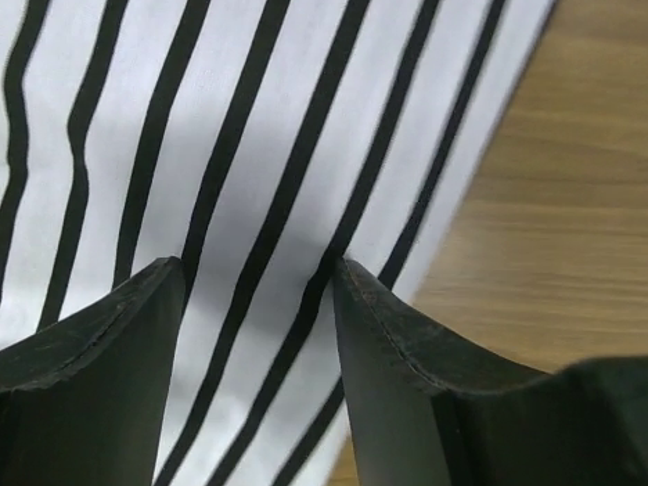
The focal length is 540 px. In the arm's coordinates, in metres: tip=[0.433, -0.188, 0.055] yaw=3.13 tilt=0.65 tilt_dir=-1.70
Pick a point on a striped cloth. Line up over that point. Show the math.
Striped cloth: at (248, 74)
Going straight down, the gripper lands at: (252, 240)
Error right in the picture ≈ -0.001 m
Error up in the picture ≈ 0.052 m
Picture right, in the arm's axes = (cos(yaw), sin(yaw)) = (cos(3.13), sin(3.13)) = (-1.000, 0.012)
Picture up, in the arm's axes = (-sin(yaw), cos(yaw)) = (-0.012, -1.000)
Move = error right * picture right + error up * picture up = -0.001 * (-1.000, 0.012) + 0.052 * (-0.012, -1.000) = (0.000, -0.052) m
Goal = tip + move = (0.433, -0.188) + (0.000, -0.052) = (0.433, -0.240) m
Distance to move = sqrt(0.000^2 + (-0.052)^2) = 0.052 m
Lined up already (within 0.02 m)? 0.052 >= 0.02, so no
